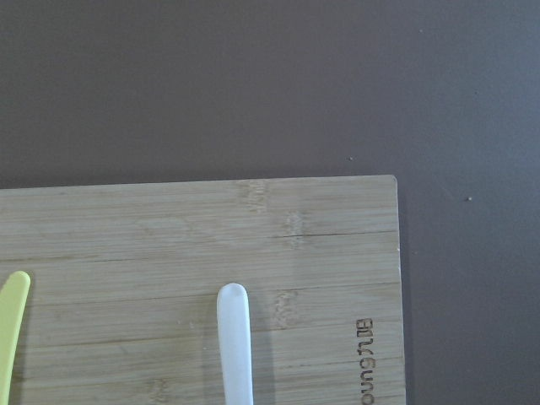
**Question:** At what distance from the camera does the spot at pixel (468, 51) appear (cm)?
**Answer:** 25 centimeters.

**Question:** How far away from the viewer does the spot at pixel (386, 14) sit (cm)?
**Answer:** 25 centimeters.

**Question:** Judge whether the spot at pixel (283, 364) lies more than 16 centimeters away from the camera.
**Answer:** Yep.

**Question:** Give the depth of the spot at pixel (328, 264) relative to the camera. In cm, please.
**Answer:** 23 centimeters.

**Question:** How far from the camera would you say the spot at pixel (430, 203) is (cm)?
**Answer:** 25 centimeters.

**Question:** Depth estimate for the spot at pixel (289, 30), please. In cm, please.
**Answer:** 24 centimeters.

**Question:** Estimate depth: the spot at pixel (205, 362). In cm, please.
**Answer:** 22 centimeters.

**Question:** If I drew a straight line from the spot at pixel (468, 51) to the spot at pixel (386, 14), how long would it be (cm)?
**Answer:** 6 centimeters.

